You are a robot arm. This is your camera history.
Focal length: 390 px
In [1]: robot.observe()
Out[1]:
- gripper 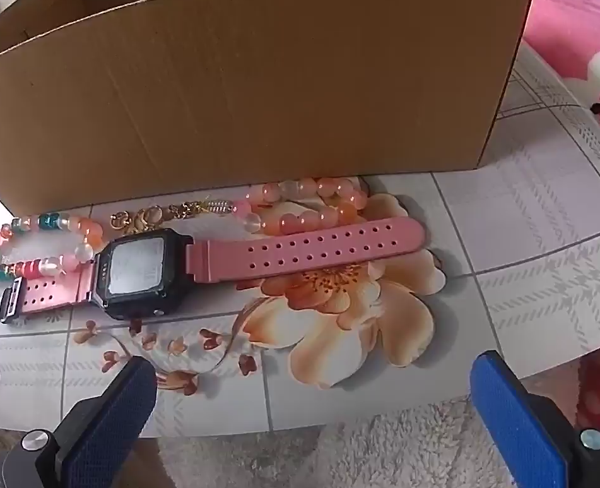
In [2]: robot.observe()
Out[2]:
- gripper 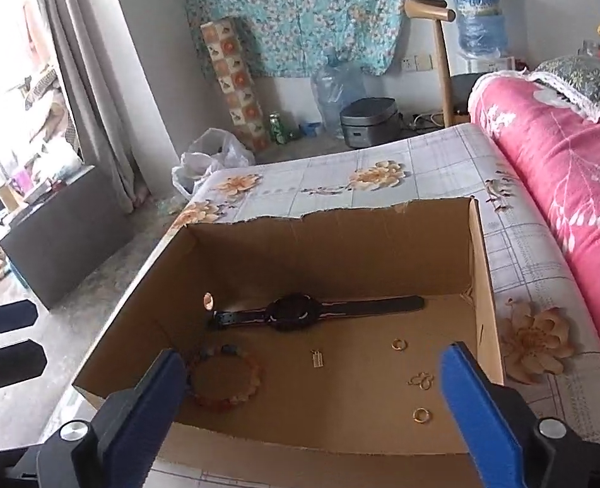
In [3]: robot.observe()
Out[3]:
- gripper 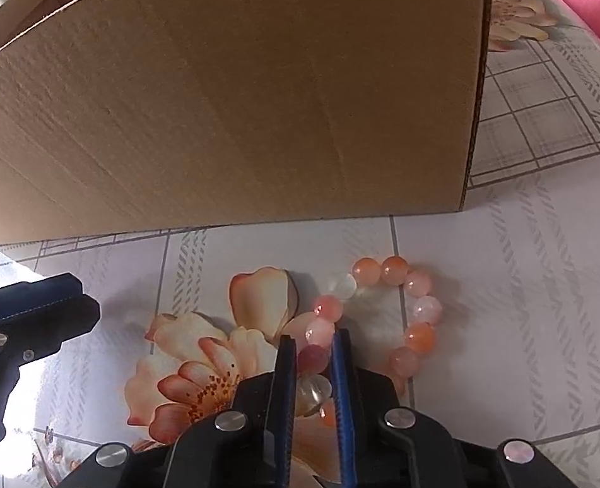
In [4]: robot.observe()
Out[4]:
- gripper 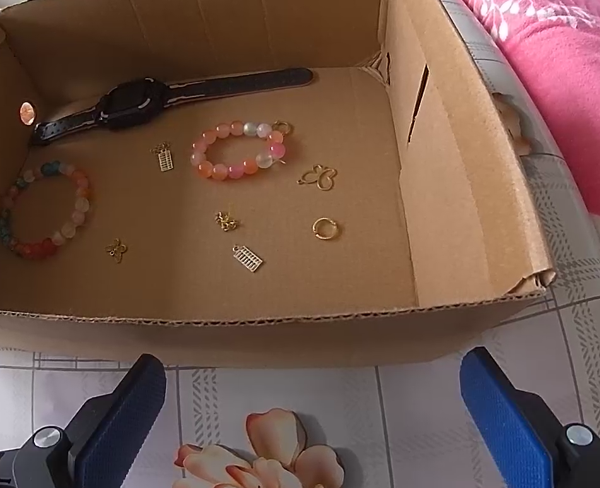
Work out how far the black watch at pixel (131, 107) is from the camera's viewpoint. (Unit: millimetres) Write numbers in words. two hundred fifty millimetres
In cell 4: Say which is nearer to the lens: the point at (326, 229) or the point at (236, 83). the point at (326, 229)
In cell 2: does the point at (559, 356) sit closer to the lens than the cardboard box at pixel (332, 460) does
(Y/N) N
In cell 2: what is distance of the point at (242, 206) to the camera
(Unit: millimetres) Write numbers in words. six hundred seventy-two millimetres
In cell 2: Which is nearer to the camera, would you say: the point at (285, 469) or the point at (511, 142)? the point at (285, 469)
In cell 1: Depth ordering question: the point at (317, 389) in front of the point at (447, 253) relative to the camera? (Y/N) Y
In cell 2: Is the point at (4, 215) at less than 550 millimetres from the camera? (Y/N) N
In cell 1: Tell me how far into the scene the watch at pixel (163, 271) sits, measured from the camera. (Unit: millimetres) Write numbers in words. one hundred sixty-six millimetres
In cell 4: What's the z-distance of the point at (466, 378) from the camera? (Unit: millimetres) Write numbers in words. one hundred one millimetres
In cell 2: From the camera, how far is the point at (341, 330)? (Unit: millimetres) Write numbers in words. three hundred eighty-one millimetres
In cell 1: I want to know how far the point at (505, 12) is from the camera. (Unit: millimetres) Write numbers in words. one hundred eighteen millimetres
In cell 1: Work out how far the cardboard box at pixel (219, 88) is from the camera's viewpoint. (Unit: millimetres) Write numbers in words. one hundred fifty-one millimetres
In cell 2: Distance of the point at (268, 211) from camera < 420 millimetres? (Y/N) N
